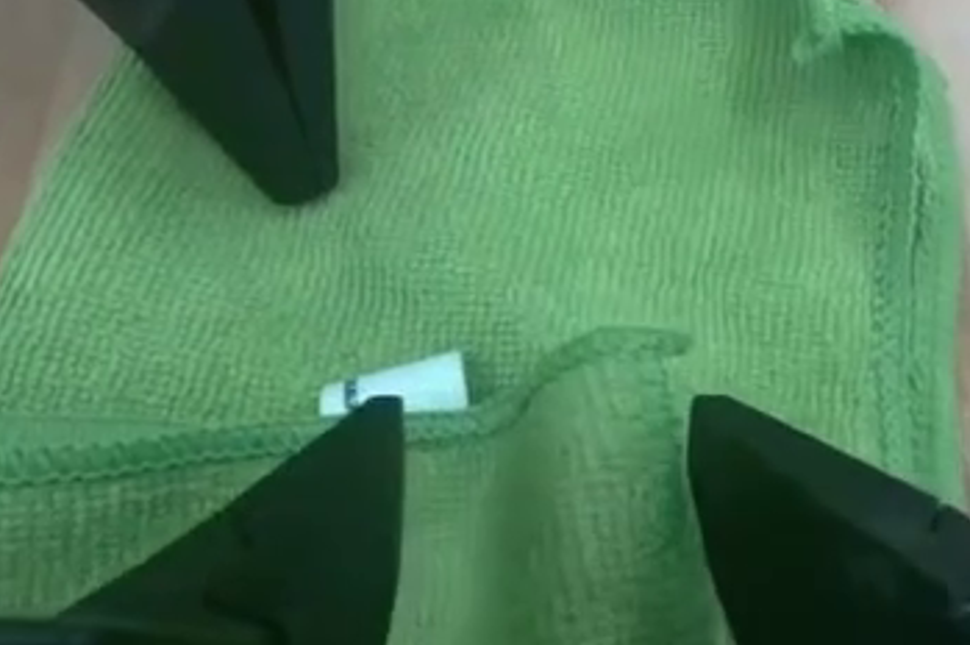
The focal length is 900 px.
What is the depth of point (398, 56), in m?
0.173
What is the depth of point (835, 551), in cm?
7.3
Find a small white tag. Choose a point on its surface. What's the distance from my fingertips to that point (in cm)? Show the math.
Where the fingertips would meet: at (550, 424), depth ≈ 10.9 cm
Small white tag: at (423, 382), depth ≈ 14.0 cm
Forward = object depth - fingertip depth = 14.0 - 10.9 = 3.1 cm
Right of the fingertips ≈ -1.7 cm
Down from the fingertips ≈ -0.1 cm
Distance = sqrt(forward^2 + right^2 + down^2) = sqrt(3.1^2 + (-1.7)^2 + (-0.1)^2) = 3.5 cm
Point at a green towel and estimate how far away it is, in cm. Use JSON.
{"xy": [640, 212], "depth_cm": 15.9}
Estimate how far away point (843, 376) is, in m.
0.144
